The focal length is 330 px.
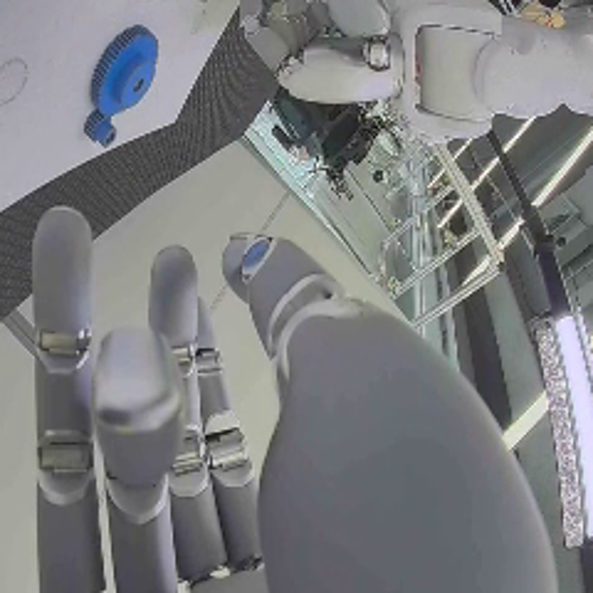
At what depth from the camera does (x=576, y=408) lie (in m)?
0.46

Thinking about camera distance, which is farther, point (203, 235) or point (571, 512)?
point (203, 235)

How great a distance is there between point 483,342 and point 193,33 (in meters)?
2.49

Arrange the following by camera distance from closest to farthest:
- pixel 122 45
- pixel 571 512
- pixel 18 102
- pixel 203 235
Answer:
pixel 18 102 → pixel 122 45 → pixel 571 512 → pixel 203 235

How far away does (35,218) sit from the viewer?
23.5cm

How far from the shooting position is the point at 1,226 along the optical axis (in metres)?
0.20

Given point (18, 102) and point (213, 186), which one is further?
point (213, 186)

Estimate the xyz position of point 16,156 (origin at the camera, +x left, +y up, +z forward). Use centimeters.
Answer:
(18.5, 8.4, 17.3)

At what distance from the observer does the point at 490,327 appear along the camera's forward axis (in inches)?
89.74

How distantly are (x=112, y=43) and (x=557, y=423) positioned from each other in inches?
28.50

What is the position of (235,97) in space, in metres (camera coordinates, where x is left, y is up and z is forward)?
(0.103, 0.284, 0.555)

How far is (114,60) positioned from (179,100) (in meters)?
0.17

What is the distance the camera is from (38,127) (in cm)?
17.8

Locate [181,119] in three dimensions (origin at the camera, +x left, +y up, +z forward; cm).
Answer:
(15.1, 19.5, 41.8)

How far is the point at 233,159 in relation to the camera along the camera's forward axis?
3.469 ft

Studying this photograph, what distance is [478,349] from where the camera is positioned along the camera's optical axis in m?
2.23

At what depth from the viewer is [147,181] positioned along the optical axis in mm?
459

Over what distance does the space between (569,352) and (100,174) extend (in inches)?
30.23

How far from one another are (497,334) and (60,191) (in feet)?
8.60

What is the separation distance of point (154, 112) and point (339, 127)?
1.50 metres

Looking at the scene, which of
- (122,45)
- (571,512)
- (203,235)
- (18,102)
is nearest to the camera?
(18,102)

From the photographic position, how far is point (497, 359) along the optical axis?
82.06 inches
